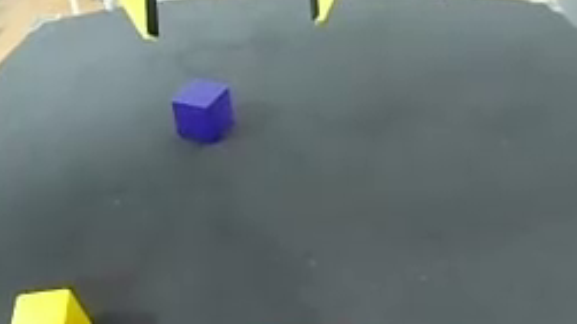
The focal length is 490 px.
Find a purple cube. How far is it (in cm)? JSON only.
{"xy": [205, 104], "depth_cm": 30.6}
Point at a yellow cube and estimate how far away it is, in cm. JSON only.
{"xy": [51, 318], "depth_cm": 19.0}
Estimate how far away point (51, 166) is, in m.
0.311
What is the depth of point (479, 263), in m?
0.250
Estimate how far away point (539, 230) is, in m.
0.266
